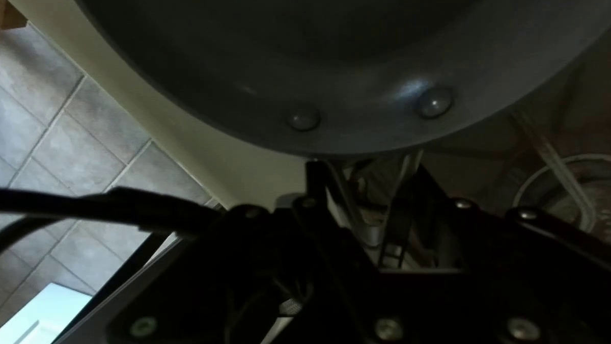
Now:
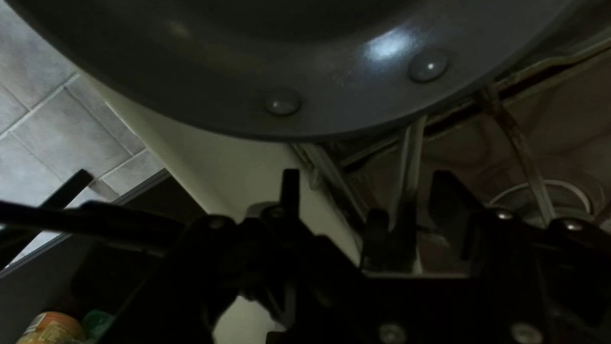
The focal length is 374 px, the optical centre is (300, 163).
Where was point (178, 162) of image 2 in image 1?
[206, 175]
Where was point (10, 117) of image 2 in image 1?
[112, 173]
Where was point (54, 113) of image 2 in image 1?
[145, 165]
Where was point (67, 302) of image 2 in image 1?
hidden
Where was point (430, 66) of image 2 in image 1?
moved
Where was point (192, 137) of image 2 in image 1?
[214, 151]
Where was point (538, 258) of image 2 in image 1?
on the gripper
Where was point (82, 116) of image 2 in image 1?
[167, 165]
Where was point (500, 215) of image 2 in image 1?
on the gripper
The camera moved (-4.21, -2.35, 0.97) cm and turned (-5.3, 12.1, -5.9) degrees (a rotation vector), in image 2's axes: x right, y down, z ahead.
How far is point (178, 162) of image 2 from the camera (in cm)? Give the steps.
In image 1: (206, 175)
Lens distortion: small
Without the rotation = (206, 175) rotated by (5.3, -12.1, 5.9) degrees = (117, 125)
Parallax in x = 117 − 178 = -61 px
Pixels from centre = 117 − 300 = -183 px
Depth = (focal length × move right − pixels from centre × move ahead) / parallax = (374 × (-4.21) − (-183) × 0.97) / (-61) = (-1574.54 − (-177.51)) / (-61) = -1397.03 / (-61) = 22.9 cm
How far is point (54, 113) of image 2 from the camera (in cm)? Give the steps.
In image 1: (145, 165)
Lens distortion: small
Without the rotation = (145, 165) rotated by (5.3, -12.1, 5.9) degrees = (43, 106)
Parallax in x = 43 − 54 = -11 px
Pixels from centre = 43 − 300 = -257 px
Depth = (focal length × move right − pixels from centre × move ahead) / parallax = (374 × (-4.21) − (-257) × 0.97) / (-11) = (-1574.54 − (-249.29)) / (-11) = -1325.25 / (-11) = 120.5 cm
